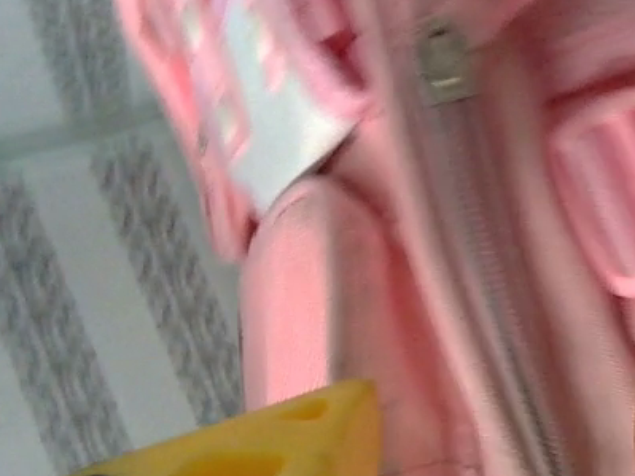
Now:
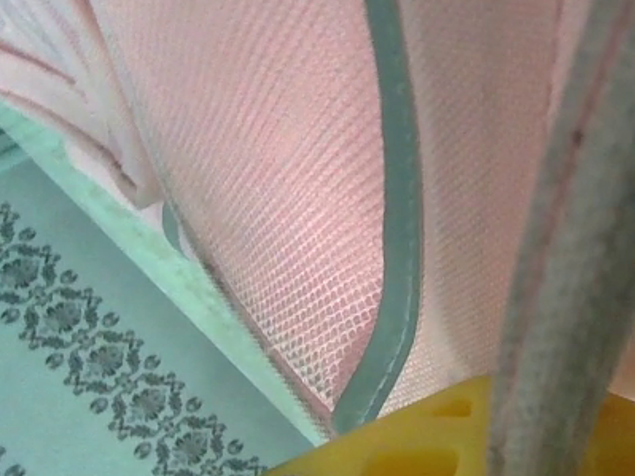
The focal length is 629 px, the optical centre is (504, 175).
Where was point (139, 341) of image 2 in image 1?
[218, 308]
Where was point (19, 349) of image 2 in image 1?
[132, 285]
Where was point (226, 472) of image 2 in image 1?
hidden
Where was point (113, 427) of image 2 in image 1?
[178, 371]
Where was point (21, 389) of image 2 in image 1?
[123, 317]
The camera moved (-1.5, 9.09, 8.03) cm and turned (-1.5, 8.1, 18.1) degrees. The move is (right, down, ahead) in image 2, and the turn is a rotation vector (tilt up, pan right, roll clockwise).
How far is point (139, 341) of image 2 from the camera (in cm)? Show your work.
Same point in image 1: (218, 308)
Lens distortion: small
Without the rotation = (218, 308) rotated by (1.5, -8.1, -18.1) degrees = (165, 402)
Disparity in y = 402 - 341 = 61 px
Pixels from centre = 402 - 175 = 227 px
Depth = (focal length * move down - pixels from centre * move ahead) / disparity = (629 * 9.09 - 227 * 8.03) / 61 = (5717.61 - 1822.81) / 61 = 3894.8 / 61 = 63.8 cm
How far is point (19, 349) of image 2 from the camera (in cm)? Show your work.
Same point in image 1: (132, 285)
Lens distortion: too large to triangulate
Estimated depth ~ 58.6 cm
